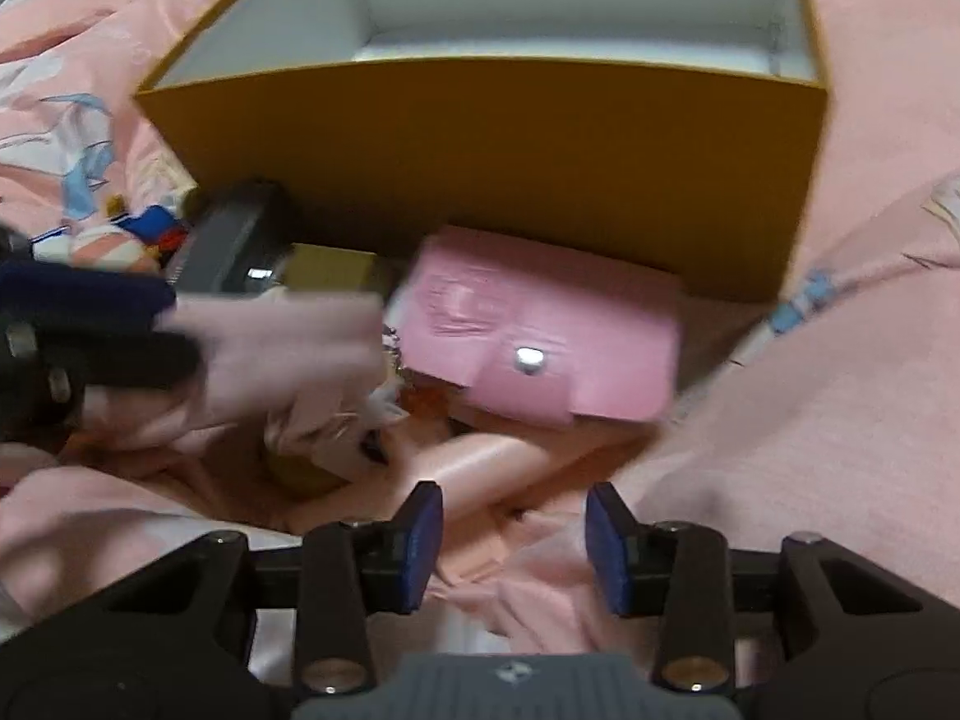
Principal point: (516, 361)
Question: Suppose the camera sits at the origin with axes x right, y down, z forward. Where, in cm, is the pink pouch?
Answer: [1.1, -0.9, 22.7]

